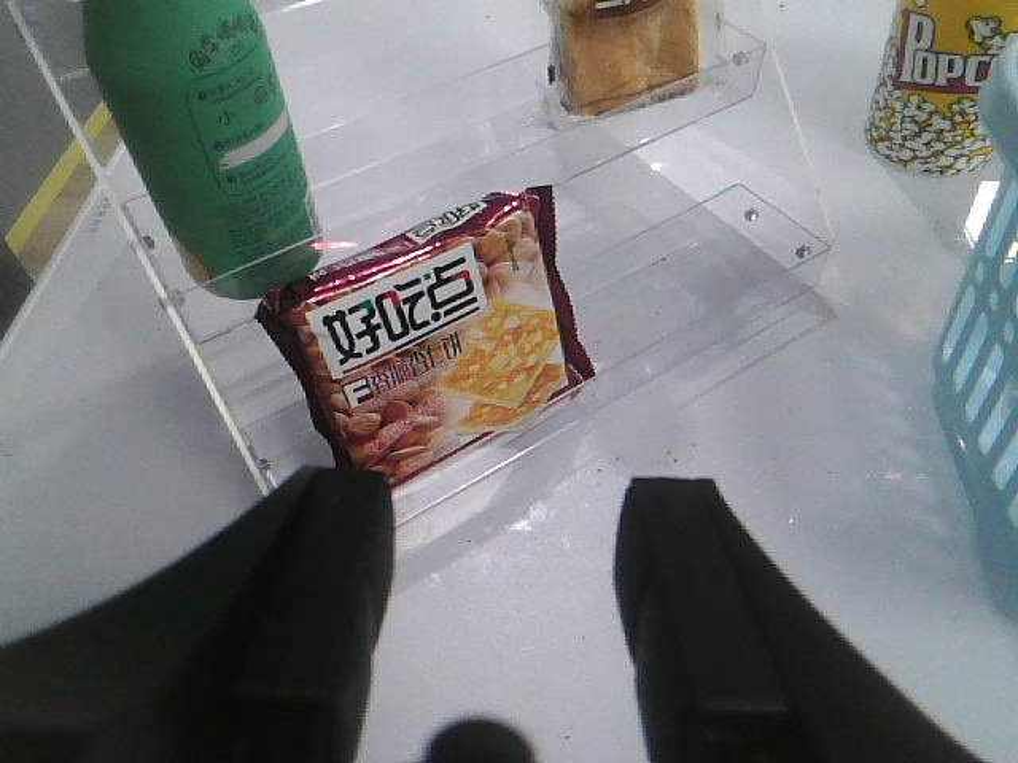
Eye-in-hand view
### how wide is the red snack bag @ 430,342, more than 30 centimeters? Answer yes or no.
No.

